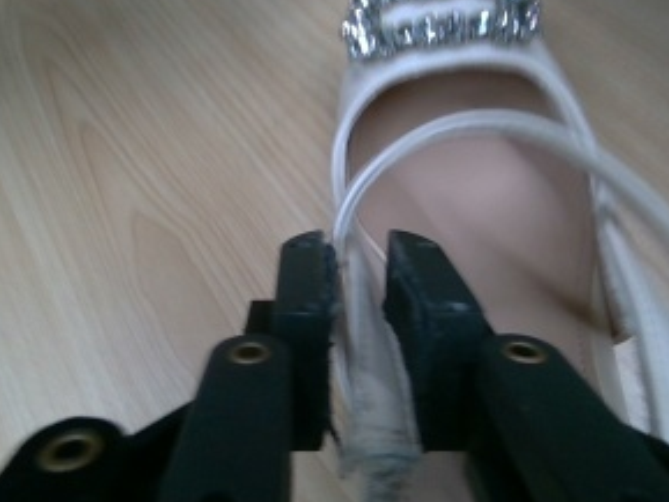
### Taking pixel x=251, y=429 as the reference, how far behind it is pixel x=40, y=318 in depth? Tell me briefly.
That's about 139 mm.

### What's the range from the camera to pixel x=269, y=167? Tell me briefly.
Approximately 194 mm.

### What's the as-the-crow-flies distance from pixel x=371, y=70 to pixel x=251, y=429? Tell me briefly.
Roughly 119 mm in a straight line.

### Could you work out the distance between pixel x=429, y=373 and pixel x=40, y=318? Tell me briefly.
They're about 178 mm apart.

### Does the gap between the lens and pixel x=630, y=230 exceed 200 mm? Yes or no?
no

### Compare pixel x=640, y=225 with pixel x=429, y=373: which one is closer to the camera? Tell me briefly.
Pretty sure it's pixel x=429, y=373.

